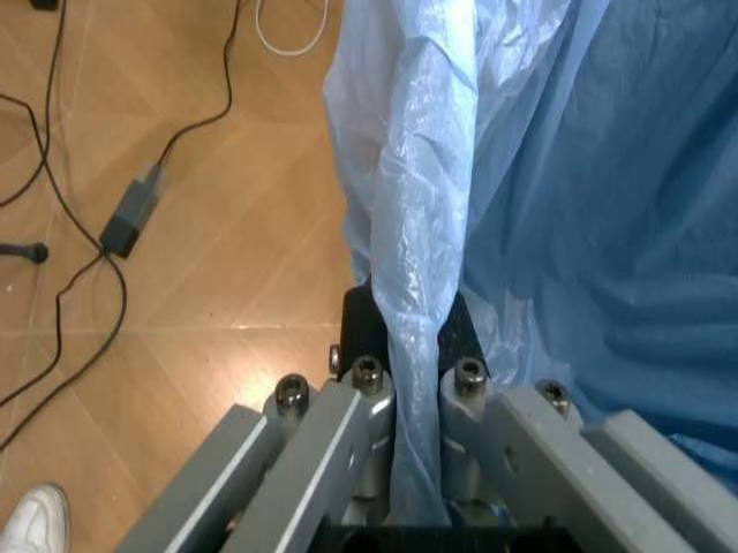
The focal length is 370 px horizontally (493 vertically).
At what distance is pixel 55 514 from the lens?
64.7cm

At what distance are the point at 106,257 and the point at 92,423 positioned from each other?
0.260 metres

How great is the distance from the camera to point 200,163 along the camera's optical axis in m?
0.883

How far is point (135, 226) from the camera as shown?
31.47 inches

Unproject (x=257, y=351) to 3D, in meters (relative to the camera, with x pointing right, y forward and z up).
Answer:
(-0.236, 0.792, -0.119)

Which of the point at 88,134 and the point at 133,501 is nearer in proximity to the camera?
the point at 133,501

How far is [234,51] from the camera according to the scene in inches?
38.33

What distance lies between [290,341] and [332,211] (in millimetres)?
257

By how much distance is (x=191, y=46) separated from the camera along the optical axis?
3.141 ft

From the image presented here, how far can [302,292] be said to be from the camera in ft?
2.758

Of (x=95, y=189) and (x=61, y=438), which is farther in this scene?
(x=95, y=189)

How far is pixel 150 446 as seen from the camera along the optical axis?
28.25 inches

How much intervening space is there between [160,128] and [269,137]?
255 millimetres

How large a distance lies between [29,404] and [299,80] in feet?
2.583

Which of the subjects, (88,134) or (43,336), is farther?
(88,134)

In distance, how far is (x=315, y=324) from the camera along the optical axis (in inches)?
32.54

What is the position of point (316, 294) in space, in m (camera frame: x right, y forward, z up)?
(-0.117, 0.844, -0.029)

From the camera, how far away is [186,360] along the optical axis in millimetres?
768

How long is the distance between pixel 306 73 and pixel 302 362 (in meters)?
0.576

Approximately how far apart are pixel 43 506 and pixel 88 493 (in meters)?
0.062

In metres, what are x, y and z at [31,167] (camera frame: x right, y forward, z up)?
(-0.750, 0.822, 0.182)
